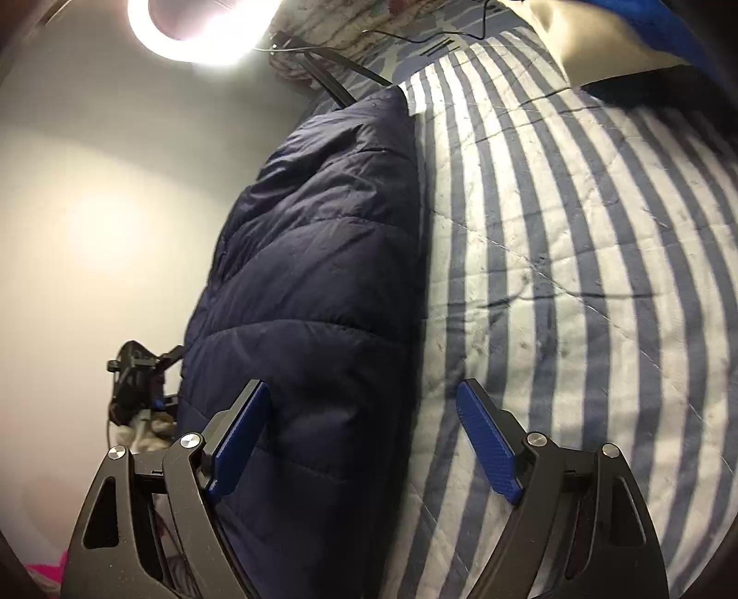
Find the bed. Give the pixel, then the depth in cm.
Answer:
(577,230), 9.6 cm

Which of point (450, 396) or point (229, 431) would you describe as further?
point (450, 396)

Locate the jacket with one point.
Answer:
(318, 257)

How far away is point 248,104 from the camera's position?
0.665 meters

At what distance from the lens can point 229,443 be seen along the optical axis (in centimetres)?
7.7

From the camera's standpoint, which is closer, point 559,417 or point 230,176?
point 559,417

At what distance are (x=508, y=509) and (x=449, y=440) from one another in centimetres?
4.3

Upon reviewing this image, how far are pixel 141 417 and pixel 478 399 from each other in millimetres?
385

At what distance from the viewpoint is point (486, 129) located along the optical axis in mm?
151

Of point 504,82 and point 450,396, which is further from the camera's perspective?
point 504,82

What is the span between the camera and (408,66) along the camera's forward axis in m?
0.372

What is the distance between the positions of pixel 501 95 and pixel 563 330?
0.176 metres

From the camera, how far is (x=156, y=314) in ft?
1.584

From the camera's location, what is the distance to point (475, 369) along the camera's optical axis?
4.57 inches

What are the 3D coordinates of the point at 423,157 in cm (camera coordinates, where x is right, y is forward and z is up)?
(4.6, 19.1, 11.3)

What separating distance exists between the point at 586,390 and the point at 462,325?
0.066 metres

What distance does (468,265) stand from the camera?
136 millimetres

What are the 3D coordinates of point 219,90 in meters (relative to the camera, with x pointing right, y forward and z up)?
(-0.437, 0.591, 0.658)

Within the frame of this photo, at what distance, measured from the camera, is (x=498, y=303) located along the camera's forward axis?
0.118 m
